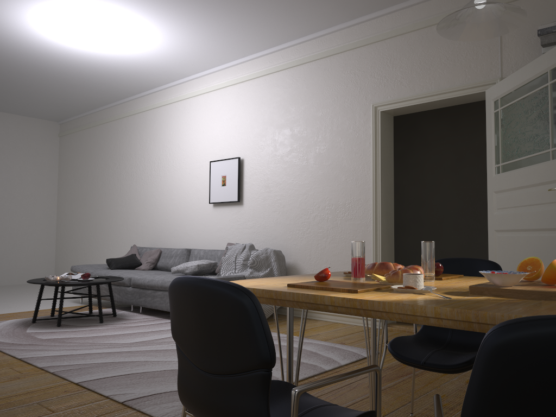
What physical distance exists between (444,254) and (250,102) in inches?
160

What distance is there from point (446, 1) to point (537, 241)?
8.03 ft

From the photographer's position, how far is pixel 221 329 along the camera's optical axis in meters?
1.07

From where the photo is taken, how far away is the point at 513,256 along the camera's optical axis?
367cm

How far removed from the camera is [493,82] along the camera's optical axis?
4.13 metres

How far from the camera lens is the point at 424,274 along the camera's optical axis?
5.03ft

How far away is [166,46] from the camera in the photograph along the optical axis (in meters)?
5.83

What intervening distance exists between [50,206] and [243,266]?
20.0 feet

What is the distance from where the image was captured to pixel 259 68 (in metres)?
6.06

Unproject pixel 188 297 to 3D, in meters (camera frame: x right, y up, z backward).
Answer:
(-0.26, -0.21, -1.14)

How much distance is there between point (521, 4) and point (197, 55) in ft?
12.4

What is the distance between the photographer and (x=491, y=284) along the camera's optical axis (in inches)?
53.4

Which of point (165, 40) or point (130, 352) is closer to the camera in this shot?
point (130, 352)

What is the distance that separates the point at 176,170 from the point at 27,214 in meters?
4.08

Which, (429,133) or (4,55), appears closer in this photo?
(4,55)

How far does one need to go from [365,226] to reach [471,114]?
3.85 metres

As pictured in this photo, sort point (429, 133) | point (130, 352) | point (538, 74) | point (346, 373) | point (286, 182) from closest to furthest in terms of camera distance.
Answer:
1. point (346, 373)
2. point (538, 74)
3. point (130, 352)
4. point (286, 182)
5. point (429, 133)

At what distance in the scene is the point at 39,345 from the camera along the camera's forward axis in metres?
3.93

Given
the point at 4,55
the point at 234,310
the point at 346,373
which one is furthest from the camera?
the point at 4,55

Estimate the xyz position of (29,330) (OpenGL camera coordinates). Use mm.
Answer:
(-2528, -1144, -4535)

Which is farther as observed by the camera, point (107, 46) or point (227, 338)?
point (107, 46)

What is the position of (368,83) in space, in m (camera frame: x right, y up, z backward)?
(0.74, 1.30, -4.99)

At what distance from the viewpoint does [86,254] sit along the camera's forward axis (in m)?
8.76
